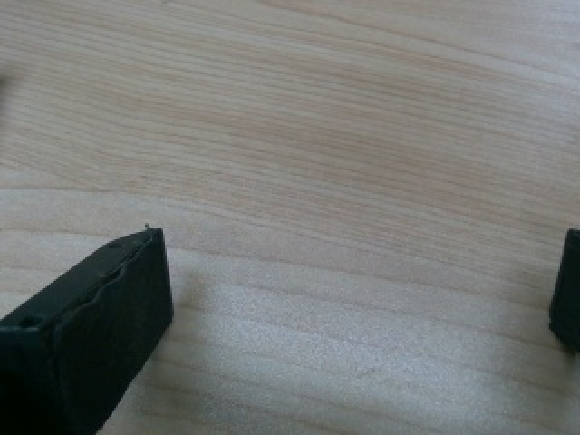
1. Identify the one closer to the camera: the surface at (202, 247) or the surface at (571, 24).
Looks like the surface at (202, 247).
2. How far into the scene is the surface at (66, 33), counting from the camera in mm?
I'd estimate 150 millimeters.
3. Which sits in front relative to the camera, the surface at (287, 203) or the surface at (24, 113)?
The surface at (287, 203) is in front.
4. Taking 200 millimeters as the threshold, is the surface at (0, 111) beyond it from the camera? (Y/N)
N
5. The surface at (435, 136) — depth in mm?
That's 118 millimeters.
